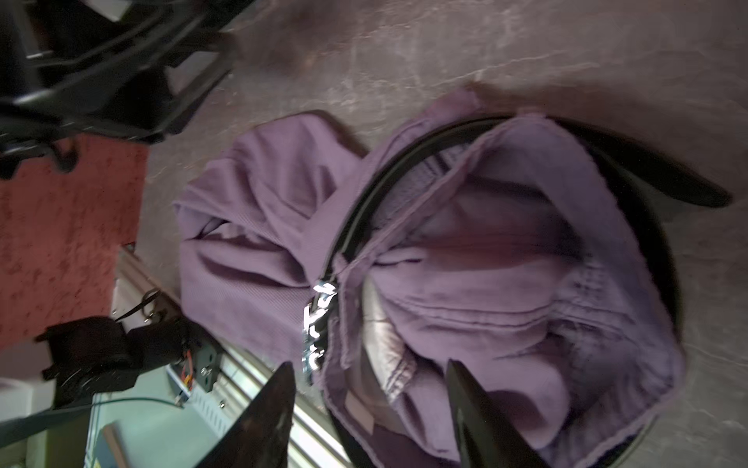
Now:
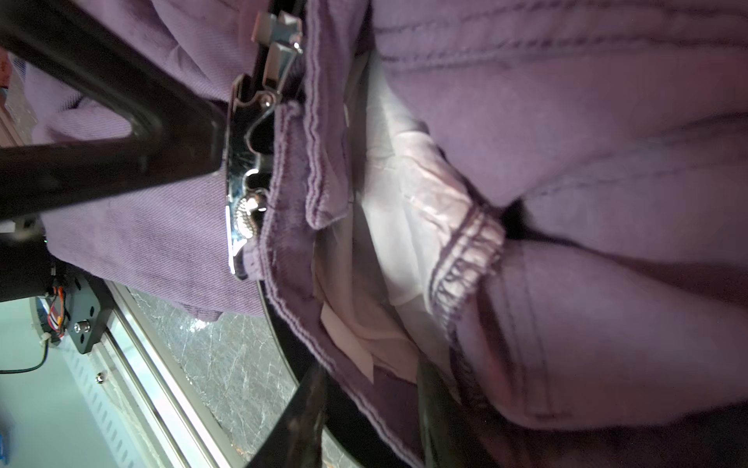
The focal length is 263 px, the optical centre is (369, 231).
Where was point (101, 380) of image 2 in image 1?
[222, 406]
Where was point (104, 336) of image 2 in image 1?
[219, 375]
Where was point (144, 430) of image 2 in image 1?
hidden
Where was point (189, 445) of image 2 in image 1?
hidden
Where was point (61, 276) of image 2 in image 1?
[187, 343]
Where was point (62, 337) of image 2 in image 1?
[191, 391]
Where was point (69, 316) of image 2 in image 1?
[195, 370]
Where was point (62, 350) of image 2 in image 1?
[193, 400]
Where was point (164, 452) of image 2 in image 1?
hidden
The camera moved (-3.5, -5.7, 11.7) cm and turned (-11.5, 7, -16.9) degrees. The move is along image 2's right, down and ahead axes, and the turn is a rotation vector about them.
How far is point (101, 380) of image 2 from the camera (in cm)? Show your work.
Same point in image 1: (222, 406)
Lens distortion: small, but non-square pixels can throw off triangulation
Estimated depth: about 26.7 cm
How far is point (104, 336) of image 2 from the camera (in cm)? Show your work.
Same point in image 1: (219, 375)
Lens distortion: small, but non-square pixels can throw off triangulation
Estimated depth: about 27.1 cm
